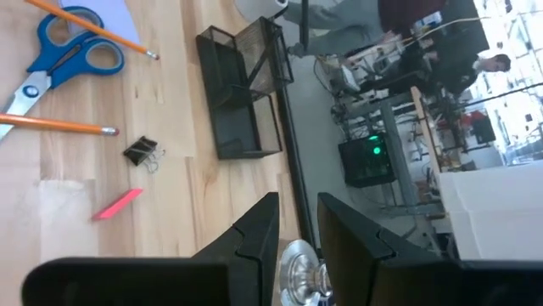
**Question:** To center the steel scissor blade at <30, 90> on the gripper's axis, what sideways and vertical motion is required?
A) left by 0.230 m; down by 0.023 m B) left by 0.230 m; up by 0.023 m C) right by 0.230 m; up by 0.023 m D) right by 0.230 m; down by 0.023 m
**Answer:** B

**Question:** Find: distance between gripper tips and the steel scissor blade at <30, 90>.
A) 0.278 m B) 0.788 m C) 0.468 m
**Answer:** A

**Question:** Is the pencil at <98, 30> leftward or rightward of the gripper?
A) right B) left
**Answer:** B

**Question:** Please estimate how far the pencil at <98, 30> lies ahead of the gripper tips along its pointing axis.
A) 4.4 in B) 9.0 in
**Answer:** B

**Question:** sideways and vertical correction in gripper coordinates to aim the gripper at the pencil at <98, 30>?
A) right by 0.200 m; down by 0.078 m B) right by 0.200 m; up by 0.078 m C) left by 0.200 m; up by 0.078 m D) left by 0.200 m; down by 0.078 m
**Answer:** C

